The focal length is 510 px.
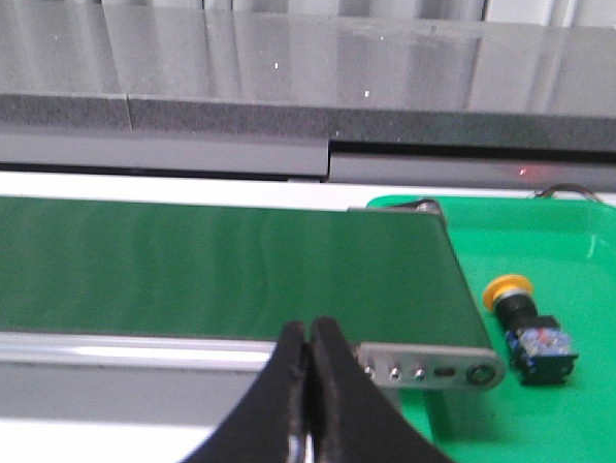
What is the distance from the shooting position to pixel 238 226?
0.387 meters

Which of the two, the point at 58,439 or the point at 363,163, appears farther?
the point at 363,163

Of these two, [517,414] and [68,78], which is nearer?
[517,414]

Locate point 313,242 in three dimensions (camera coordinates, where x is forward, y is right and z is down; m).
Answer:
(0.372, 0.004, 0.008)

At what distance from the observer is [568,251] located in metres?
0.504

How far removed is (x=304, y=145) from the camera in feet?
1.926

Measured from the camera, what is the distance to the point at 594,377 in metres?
0.362

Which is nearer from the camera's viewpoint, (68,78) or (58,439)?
(58,439)

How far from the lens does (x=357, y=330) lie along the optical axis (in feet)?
0.966

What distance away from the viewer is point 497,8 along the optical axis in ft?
3.512

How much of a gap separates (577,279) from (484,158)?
0.190 metres

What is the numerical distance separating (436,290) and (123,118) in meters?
0.404

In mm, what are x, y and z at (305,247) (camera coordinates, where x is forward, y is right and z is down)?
(367, -1, 12)

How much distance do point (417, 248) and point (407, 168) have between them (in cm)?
25.6

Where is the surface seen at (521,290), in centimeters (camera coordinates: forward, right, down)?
(38.8, 16.2, 4.5)

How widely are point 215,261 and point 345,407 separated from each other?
0.278 m

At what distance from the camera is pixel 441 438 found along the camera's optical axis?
1.032 ft

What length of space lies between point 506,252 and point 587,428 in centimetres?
20.6

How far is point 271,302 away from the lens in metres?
0.314

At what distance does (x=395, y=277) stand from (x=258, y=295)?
0.092 meters

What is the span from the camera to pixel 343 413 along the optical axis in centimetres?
7.7

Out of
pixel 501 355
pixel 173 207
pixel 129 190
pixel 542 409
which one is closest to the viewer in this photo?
pixel 542 409

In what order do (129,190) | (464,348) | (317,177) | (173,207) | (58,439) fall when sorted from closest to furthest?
1. (464,348)
2. (58,439)
3. (173,207)
4. (129,190)
5. (317,177)
